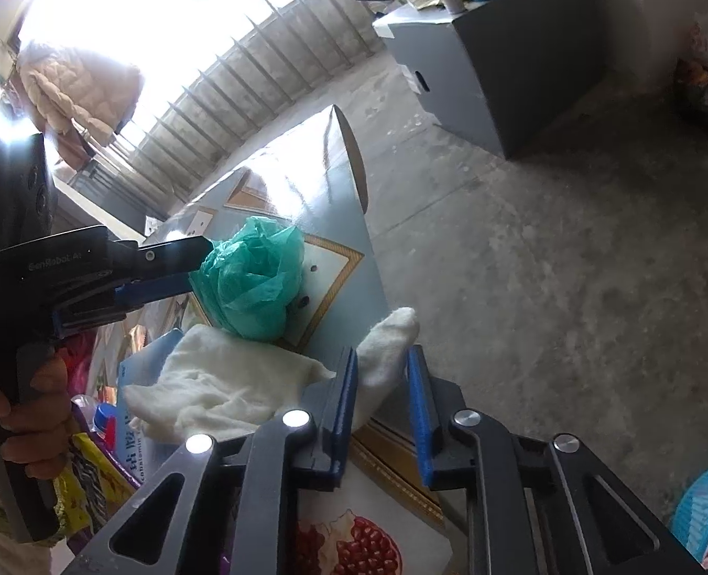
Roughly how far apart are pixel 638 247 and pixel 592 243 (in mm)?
101

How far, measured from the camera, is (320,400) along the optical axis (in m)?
0.095

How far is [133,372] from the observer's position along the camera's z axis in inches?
7.07

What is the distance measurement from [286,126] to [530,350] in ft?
5.635

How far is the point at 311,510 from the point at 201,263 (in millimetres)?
140

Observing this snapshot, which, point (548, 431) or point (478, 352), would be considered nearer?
point (548, 431)

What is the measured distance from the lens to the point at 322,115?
28.5cm

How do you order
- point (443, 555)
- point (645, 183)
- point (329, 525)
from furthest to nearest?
point (645, 183) > point (329, 525) > point (443, 555)

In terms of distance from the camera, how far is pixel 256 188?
0.925ft

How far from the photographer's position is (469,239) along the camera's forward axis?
0.684 m

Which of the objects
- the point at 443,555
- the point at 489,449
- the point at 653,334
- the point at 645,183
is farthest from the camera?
the point at 645,183

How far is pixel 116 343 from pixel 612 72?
1.387m

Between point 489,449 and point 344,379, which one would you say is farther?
point 344,379

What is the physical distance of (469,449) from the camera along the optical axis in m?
0.070

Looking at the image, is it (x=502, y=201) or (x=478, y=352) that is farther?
(x=502, y=201)

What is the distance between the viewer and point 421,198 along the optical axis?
0.825 metres

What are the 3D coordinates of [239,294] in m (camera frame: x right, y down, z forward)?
(-0.054, 0.003, 0.146)

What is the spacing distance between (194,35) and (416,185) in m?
1.706

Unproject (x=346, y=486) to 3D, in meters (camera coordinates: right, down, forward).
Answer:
(-0.005, 0.082, 0.115)

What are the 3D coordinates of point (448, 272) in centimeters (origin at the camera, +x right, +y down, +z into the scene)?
(20.4, -3.2, 68.0)

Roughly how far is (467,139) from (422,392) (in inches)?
36.19

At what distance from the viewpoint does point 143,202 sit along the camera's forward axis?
1.441 m

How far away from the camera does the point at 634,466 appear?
306 millimetres
